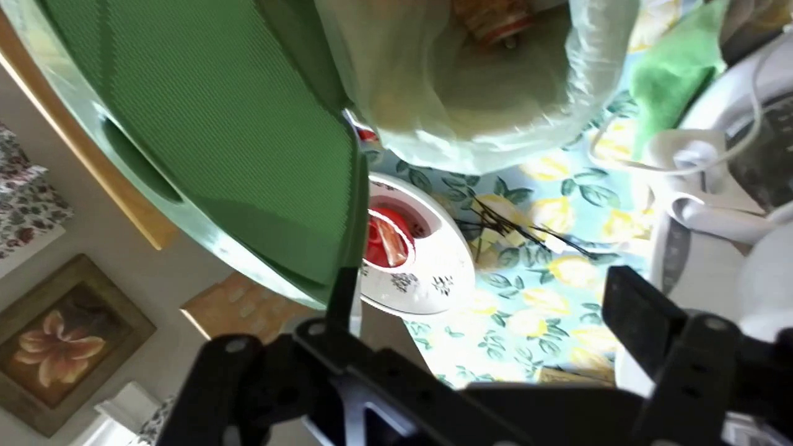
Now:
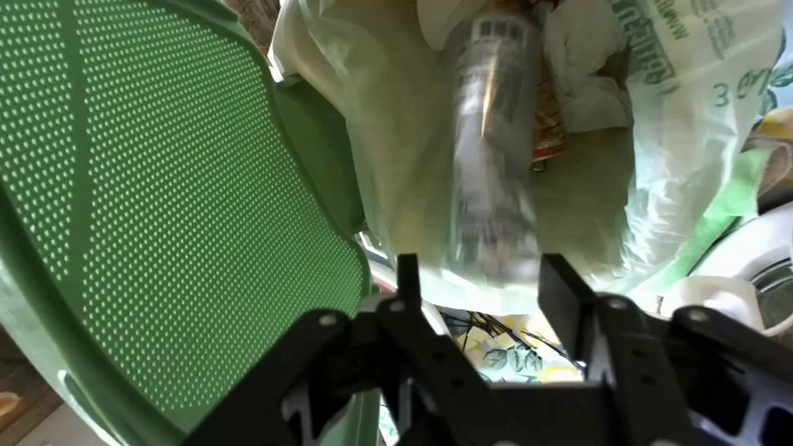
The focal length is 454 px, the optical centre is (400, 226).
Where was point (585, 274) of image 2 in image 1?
[538, 116]
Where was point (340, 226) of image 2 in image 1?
[327, 103]
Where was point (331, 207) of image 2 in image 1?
[316, 85]
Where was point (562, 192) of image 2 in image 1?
[527, 58]
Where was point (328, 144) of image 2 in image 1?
[305, 27]
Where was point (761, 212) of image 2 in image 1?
[730, 63]
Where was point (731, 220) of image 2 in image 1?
[704, 75]
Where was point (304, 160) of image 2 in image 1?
[287, 42]
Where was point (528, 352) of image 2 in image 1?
[538, 246]
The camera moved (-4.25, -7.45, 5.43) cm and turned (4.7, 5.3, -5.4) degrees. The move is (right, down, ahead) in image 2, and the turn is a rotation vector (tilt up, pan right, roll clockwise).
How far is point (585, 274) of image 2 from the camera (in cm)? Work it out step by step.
Match in image 1: (538, 116)
Lens distortion: small
Without the rotation = (538, 116) rotated by (-4.7, -5.3, 5.4) degrees = (499, 168)
Disparity in y = 168 − 274 = -106 px
Pixels from centre = 168 − 226 = -58 px
Depth = (focal length × move down − pixels from centre × move ahead) ÷ disparity = (454 × (-7.45) − (-58) × 5.43) ÷ (-106) = (-3382.3 − (-314.94)) ÷ (-106) = -3067.36 ÷ (-106) = 28.9 cm
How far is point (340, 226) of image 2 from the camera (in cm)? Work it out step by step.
Match in image 1: (327, 103)
Lens distortion: small
Without the rotation = (327, 103) rotated by (-4.7, -5.3, 5.4) degrees = (295, 132)
Disparity in y = 132 − 226 = -94 px
Pixels from centre = 132 − 226 = -94 px
Depth = (focal length × move down − pixels from centre × move ahead) ÷ disparity = (454 × (-7.45) − (-94) × 5.43) ÷ (-94) = (-3382.3 − (-510.42)) ÷ (-94) = -2871.88 ÷ (-94) = 30.6 cm
